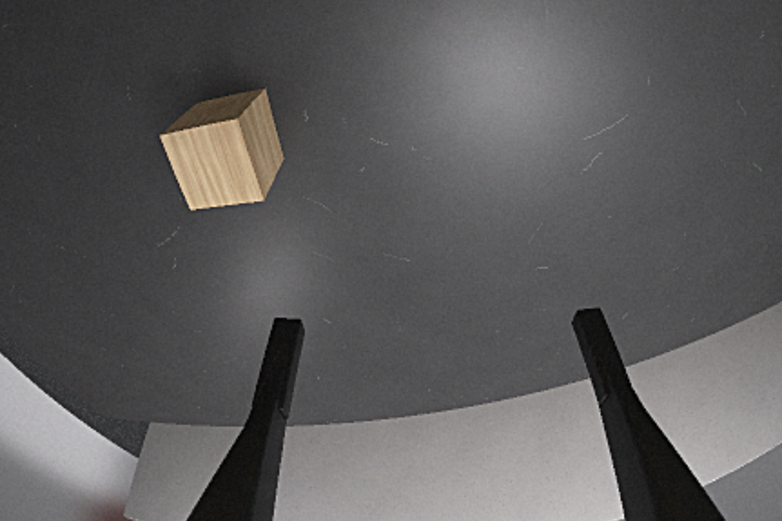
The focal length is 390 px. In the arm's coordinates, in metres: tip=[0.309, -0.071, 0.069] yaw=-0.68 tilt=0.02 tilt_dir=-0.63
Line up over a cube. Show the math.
Cube: at (225, 149)
Where the gripper would land: (418, 141)
Error right in the picture ≈ -0.095 m
Error up in the picture ≈ 0.024 m (measured parallel to the ground, though from here the point appears below the landing spot)
Picture right, in the arm's axes = (cos(yaw), sin(yaw)) = (cos(-0.68), sin(-0.68)) = (0.778, -0.629)
Picture up, in the arm's axes = (-sin(yaw), cos(yaw)) = (0.629, 0.778)
Move = error right × picture right + error up × picture up = -0.095 × (0.778, -0.629) + 0.024 × (0.629, 0.778) = (-0.059, 0.078) m
Goal = tip + move = (0.309, -0.071) + (-0.059, 0.078) = (0.250, 0.007) m
Distance to move = √((-0.059)² + 0.078²) = 0.098 m
Lined up before the move (within 0.02 m)? 0.098 ≥ 0.02, so no
